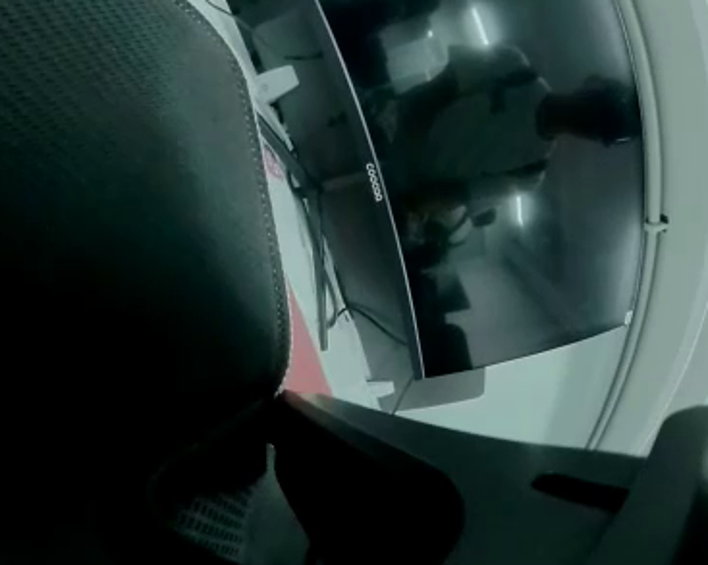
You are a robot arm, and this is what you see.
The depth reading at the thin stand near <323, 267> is 15.2 in.
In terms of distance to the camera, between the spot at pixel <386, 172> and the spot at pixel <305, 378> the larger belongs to the spot at pixel <386, 172>.
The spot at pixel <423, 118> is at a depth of 11.6 in.
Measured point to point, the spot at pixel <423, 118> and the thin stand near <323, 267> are 8.5 in apart.
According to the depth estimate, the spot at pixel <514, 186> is 12.9 in from the camera.
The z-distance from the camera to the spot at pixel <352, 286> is 21.0 in.
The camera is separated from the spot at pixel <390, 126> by 11.7 in.
